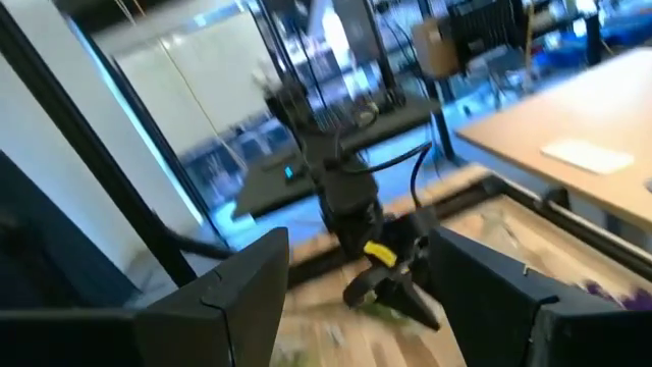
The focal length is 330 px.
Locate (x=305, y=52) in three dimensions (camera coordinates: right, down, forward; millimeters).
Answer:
(-265, -1279, 3201)

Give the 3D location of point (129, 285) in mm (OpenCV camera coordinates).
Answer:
(-1797, 902, 2902)

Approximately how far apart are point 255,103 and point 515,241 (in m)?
2.818

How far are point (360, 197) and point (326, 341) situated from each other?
33.7 centimetres

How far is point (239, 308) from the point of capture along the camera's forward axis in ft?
0.208

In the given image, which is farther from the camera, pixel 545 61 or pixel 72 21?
pixel 545 61

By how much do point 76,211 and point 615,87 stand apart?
11.353 feet

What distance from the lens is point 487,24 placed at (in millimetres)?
2131

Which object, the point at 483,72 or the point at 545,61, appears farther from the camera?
the point at 545,61

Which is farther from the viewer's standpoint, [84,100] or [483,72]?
[84,100]

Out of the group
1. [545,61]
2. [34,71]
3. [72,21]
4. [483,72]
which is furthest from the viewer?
[545,61]

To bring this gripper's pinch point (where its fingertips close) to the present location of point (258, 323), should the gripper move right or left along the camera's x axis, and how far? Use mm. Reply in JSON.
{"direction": "left", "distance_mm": 27}

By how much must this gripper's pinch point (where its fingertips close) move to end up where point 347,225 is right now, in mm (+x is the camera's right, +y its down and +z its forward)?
(10, 37, 335)

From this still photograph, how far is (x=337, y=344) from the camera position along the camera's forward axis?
58.0 centimetres

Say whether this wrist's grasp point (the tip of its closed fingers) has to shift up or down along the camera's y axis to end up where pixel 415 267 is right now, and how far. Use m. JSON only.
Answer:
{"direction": "down", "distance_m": 0.092}

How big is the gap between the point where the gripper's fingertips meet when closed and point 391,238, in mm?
325

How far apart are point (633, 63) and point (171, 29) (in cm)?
308.7

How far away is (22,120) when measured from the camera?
2434 mm

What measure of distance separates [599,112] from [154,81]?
2.958 m

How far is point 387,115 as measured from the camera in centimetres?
116.1

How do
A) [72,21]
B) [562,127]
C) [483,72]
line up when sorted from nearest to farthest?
[562,127]
[483,72]
[72,21]

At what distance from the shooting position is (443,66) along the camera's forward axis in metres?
2.325

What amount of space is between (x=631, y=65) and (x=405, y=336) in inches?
49.20

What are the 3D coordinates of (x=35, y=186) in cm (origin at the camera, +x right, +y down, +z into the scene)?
(-213.8, 1.3, 234.8)

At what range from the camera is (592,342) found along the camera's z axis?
47 millimetres

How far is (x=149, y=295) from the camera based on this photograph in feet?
9.549

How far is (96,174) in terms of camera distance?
1.956 ft
